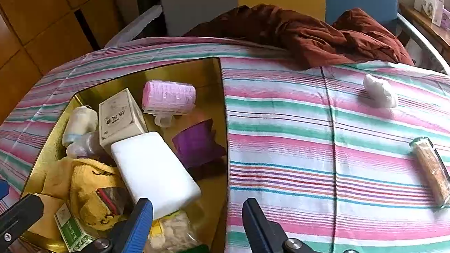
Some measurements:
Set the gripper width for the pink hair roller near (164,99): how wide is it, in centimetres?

around 6.7cm

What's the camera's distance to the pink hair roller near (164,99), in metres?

around 0.251m

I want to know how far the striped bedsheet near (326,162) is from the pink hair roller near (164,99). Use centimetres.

around 20.5cm

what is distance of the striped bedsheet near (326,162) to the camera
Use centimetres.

around 20.3cm

